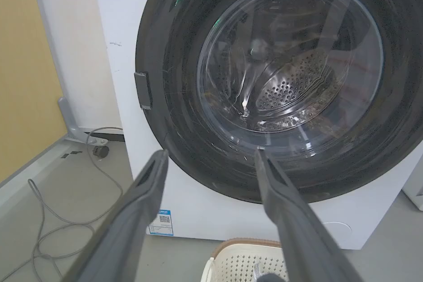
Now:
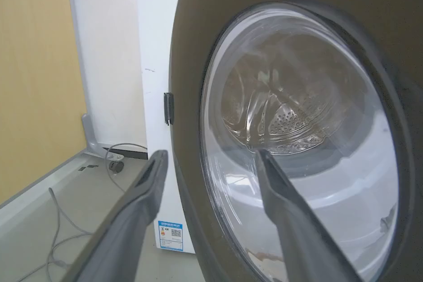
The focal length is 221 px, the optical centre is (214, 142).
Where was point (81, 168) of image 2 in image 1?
[64, 155]
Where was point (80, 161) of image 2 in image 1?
[63, 148]
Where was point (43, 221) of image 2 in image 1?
[27, 214]
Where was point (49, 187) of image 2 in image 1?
[29, 179]
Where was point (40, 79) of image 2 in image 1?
[4, 62]
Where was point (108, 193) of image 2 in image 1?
[93, 180]
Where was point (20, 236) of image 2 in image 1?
[3, 231]
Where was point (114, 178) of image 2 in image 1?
[98, 164]
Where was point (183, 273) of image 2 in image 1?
[175, 258]
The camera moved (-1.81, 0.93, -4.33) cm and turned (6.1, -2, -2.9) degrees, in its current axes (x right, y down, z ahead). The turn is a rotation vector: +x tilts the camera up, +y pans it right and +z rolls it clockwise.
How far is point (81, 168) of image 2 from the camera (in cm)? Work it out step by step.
In image 1: (64, 155)
Lens distortion: small
Without the rotation = (64, 155) rotated by (-6.1, 2, 2.9) degrees = (73, 171)
Disparity in x = 73 - 81 = -8 px, too small to triangulate
Depth by eye ~ 108.1 cm
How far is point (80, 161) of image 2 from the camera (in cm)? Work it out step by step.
In image 1: (63, 148)
Lens distortion: small
Without the rotation = (63, 148) rotated by (-6.1, 2, 2.9) degrees = (72, 164)
Disparity in x = 72 - 80 = -8 px, too small to triangulate
Depth by eye ~ 109.4 cm
